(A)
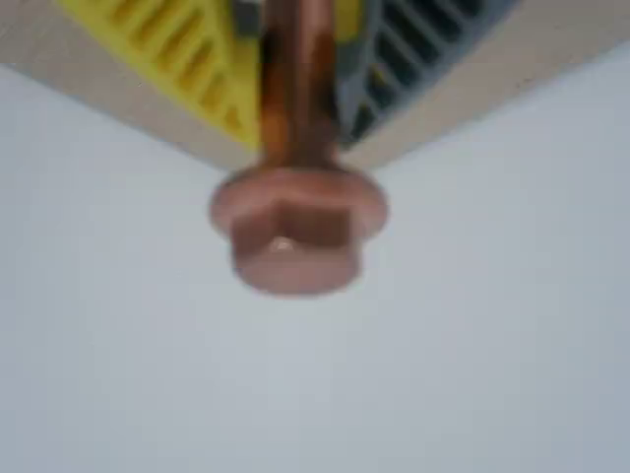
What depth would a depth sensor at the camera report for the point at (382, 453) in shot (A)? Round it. 44 cm
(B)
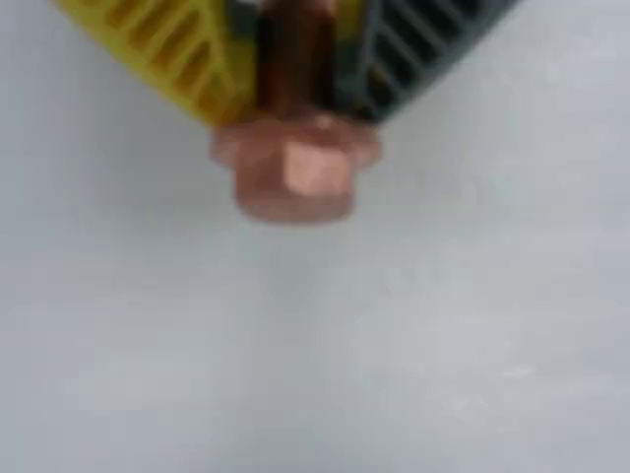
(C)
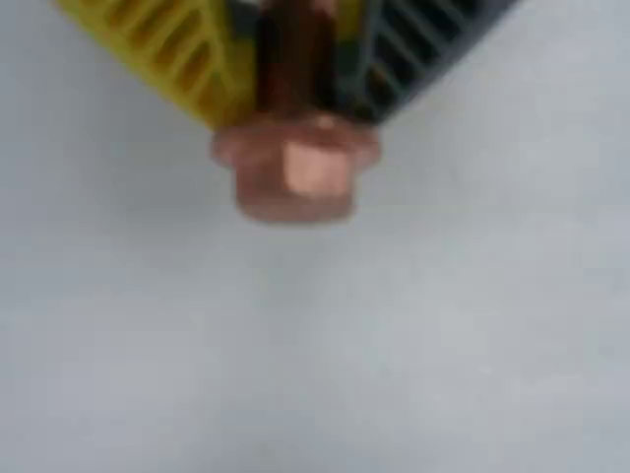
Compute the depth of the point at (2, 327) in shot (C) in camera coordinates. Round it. 19 cm
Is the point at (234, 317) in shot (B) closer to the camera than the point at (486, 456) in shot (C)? nope
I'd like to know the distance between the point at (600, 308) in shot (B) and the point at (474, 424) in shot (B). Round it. 6 cm
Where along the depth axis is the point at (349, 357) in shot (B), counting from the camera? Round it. 16 cm
